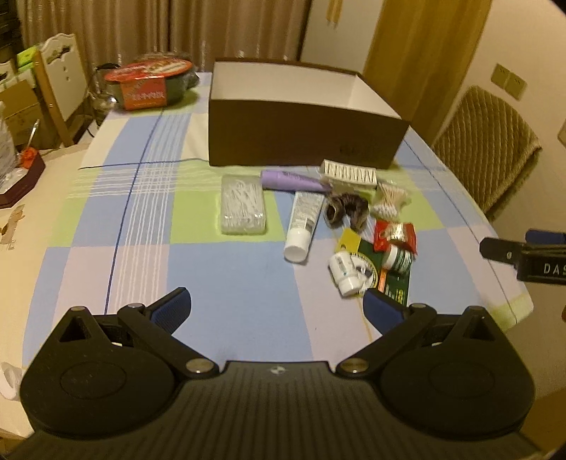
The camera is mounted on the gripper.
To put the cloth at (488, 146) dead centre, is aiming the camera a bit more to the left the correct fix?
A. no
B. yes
A

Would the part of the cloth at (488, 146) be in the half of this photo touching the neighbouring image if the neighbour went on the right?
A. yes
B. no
A

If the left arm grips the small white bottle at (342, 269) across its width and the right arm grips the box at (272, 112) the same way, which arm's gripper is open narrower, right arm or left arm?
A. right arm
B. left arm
B

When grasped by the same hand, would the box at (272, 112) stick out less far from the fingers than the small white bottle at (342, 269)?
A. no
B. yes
A

